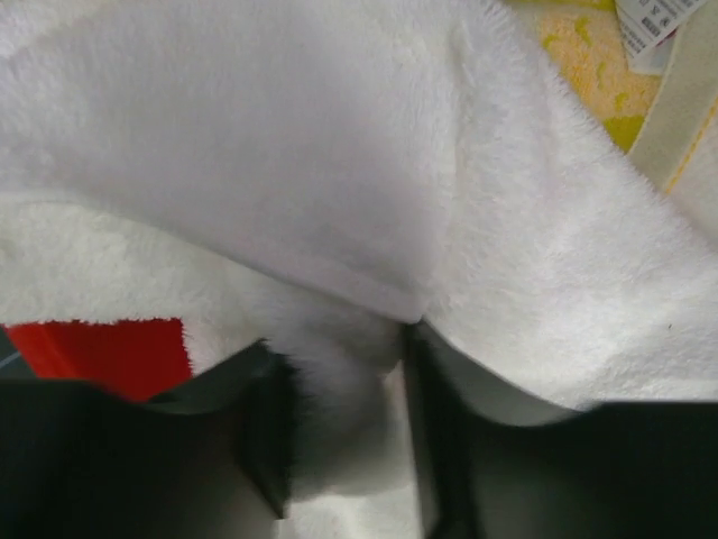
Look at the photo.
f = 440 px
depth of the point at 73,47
about 110 millimeters

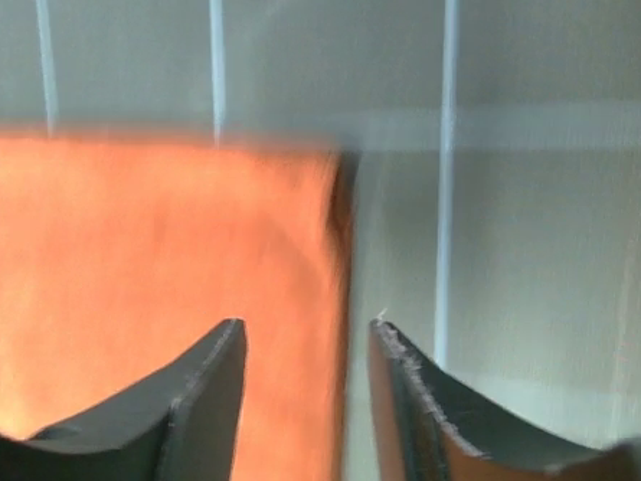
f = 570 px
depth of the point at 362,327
about 244 millimeters

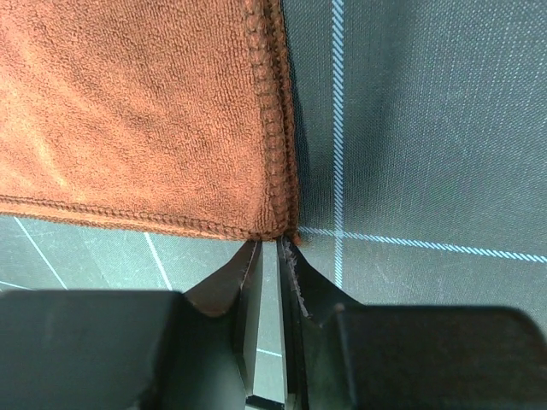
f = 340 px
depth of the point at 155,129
about 130 millimeters

